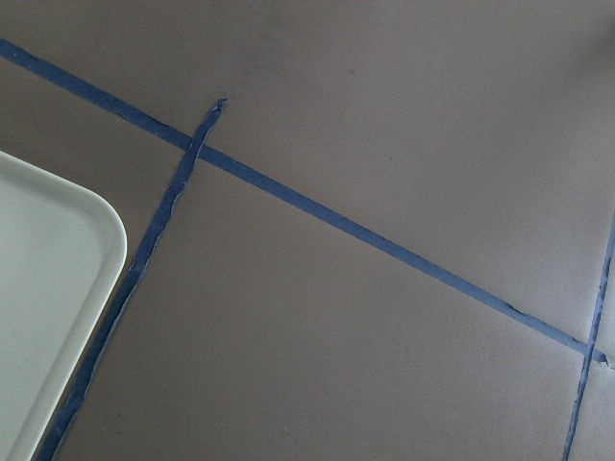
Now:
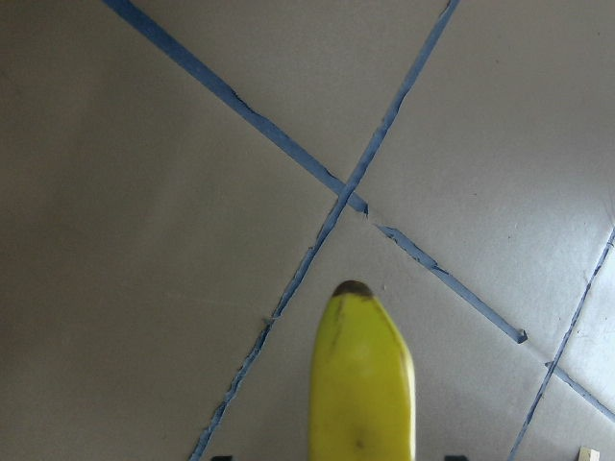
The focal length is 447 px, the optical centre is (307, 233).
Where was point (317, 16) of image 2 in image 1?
[546, 233]
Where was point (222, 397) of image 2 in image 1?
out of view
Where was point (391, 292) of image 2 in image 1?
out of view
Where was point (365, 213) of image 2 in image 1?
[605, 362]
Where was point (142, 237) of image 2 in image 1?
[478, 426]
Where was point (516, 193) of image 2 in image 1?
out of view
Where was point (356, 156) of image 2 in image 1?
[589, 320]
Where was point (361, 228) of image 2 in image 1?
[605, 374]
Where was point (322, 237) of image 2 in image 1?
[581, 390]
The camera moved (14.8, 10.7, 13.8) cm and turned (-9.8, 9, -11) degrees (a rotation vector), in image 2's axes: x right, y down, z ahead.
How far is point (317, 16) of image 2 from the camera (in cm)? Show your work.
Match in image 1: (546, 233)
Lens distortion: small
Corrected for the turn = (546, 233) rotated by (9.8, -9, 11) degrees = (467, 195)
Parallax in y = 195 − 16 = 179 px
Pixels from centre = 195 − 233 = -38 px
Depth = (focal length × move down − pixels from centre × move ahead) / parallax = (447 × 10.7 − (-38) × 13.8) / 179 = (4782.9 − (-524.4)) / 179 = 5307.3 / 179 = 29.6 cm
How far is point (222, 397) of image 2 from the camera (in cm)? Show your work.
Match in image 1: out of view, so can't triangulate
Depth ≈ 30.7 cm
